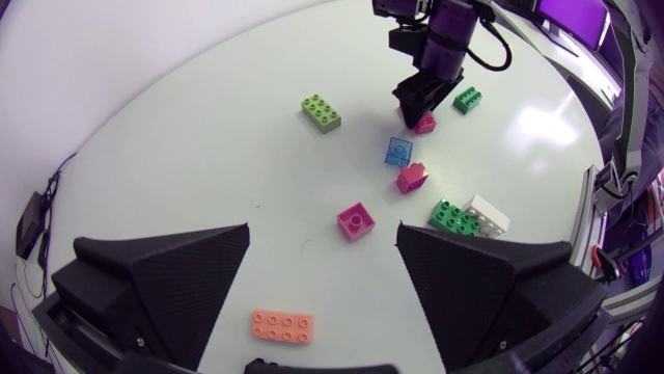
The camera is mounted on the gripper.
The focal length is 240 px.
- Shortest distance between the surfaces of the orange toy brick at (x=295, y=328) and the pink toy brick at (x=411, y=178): 0.177m
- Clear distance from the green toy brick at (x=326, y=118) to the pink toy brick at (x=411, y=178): 0.116m
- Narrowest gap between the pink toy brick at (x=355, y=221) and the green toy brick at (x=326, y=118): 0.120m
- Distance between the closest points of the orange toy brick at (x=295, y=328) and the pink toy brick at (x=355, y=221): 0.091m
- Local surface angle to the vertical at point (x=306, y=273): 90°
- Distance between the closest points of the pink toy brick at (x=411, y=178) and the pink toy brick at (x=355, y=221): 0.055m
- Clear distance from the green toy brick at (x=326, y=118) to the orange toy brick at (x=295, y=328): 0.238m
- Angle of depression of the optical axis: 64°
